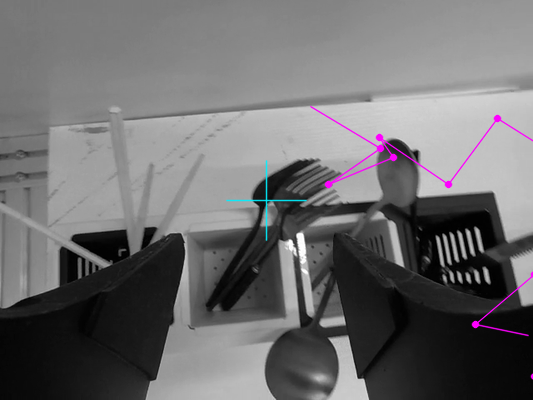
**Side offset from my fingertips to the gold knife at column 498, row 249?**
Right 20 cm.

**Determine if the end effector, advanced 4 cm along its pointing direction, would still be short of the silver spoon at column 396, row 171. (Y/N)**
Y.

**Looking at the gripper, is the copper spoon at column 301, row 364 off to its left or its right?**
Right.

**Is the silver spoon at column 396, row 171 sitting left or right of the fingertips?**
Right.

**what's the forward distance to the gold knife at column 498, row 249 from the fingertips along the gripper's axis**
6 cm.

